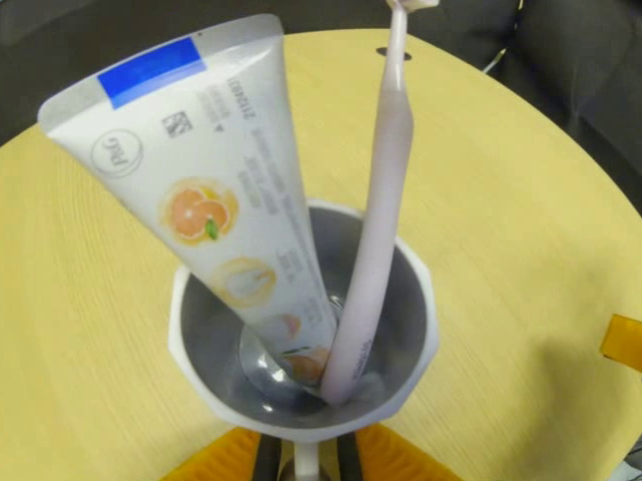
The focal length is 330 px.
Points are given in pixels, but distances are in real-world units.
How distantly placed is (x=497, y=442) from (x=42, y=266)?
0.402 metres

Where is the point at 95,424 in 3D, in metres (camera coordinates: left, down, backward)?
(0.153, 0.134, -0.136)

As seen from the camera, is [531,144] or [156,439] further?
[531,144]

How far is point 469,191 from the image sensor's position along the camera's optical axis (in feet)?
0.883

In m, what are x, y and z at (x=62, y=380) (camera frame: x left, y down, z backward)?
(0.189, 0.107, -0.150)

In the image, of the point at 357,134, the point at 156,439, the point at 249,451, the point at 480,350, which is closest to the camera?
the point at 249,451

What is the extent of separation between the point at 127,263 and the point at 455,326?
245 millimetres

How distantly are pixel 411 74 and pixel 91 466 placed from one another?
0.617m

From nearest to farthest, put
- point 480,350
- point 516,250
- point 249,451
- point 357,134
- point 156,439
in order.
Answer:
1. point 249,451
2. point 156,439
3. point 480,350
4. point 516,250
5. point 357,134

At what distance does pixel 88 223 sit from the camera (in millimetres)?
230

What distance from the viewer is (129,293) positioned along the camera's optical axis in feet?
0.630

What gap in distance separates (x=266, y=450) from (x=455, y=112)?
1.393 feet

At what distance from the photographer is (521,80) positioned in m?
0.513

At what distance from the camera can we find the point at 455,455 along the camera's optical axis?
14.5 cm

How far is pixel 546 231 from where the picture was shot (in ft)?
0.821

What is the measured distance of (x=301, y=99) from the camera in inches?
13.35

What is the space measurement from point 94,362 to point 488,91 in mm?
615

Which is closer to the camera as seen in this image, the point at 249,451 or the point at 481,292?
the point at 249,451

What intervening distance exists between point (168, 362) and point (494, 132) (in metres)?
0.429

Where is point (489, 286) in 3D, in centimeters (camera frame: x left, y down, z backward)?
(-13.0, 3.6, -21.5)

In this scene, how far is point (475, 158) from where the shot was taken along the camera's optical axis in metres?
0.298

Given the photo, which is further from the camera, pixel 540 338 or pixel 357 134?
pixel 357 134

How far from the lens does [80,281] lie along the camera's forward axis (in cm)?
19.6
